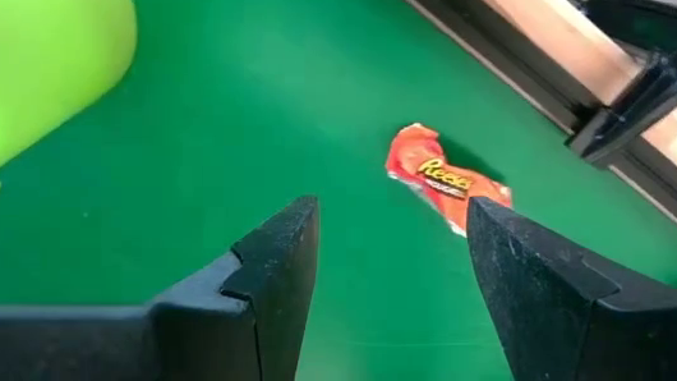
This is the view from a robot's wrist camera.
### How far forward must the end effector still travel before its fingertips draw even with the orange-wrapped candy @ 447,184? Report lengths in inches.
It's 4.1 in.

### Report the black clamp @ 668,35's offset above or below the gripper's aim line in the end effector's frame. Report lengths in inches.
In gripper coordinates, the vertical correction needed to align with the black clamp @ 668,35 is 1.5 in up.

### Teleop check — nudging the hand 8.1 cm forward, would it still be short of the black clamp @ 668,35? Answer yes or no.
Yes.

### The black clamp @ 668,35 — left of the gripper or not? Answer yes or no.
No.

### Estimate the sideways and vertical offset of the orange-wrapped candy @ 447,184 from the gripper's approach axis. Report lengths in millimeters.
Go 34 mm to the right and 39 mm down.

